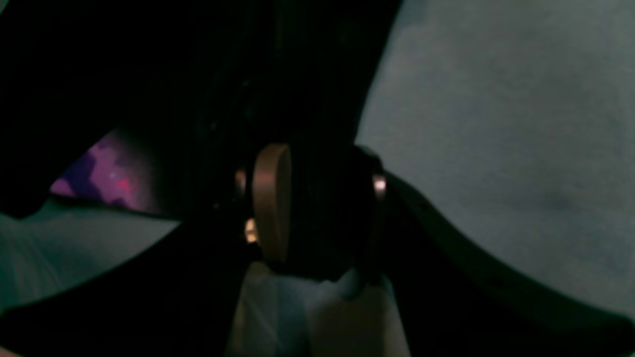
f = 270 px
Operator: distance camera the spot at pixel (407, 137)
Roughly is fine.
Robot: About 113 millimeters.
